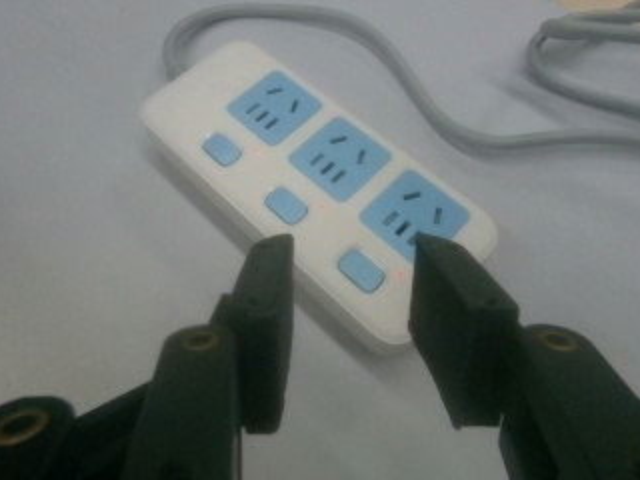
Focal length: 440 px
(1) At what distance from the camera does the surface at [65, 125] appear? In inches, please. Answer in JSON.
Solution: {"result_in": 9.3}
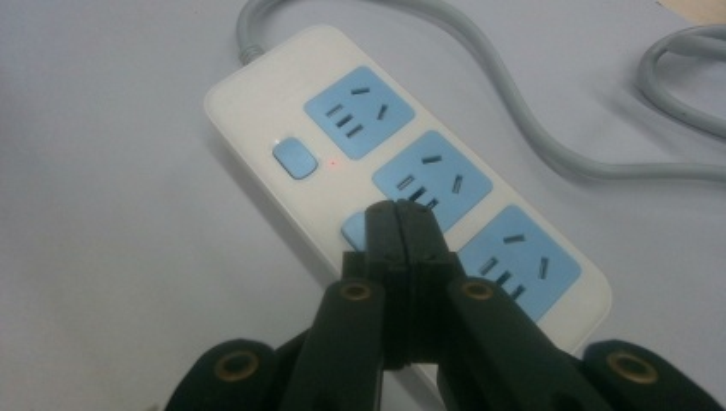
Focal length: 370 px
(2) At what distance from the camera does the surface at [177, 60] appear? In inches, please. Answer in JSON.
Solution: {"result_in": 7.6}
